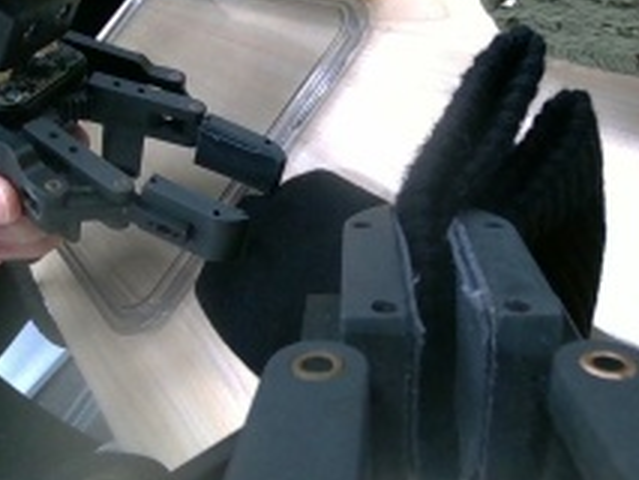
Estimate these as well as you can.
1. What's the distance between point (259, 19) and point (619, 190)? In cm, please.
The distance is about 25.9 cm.
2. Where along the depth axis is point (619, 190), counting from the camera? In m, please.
Approximately 0.194 m.
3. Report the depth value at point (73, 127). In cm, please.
About 28.6 cm from the camera.
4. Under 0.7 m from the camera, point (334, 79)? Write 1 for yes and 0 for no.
1
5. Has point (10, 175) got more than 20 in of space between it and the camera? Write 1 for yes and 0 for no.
0
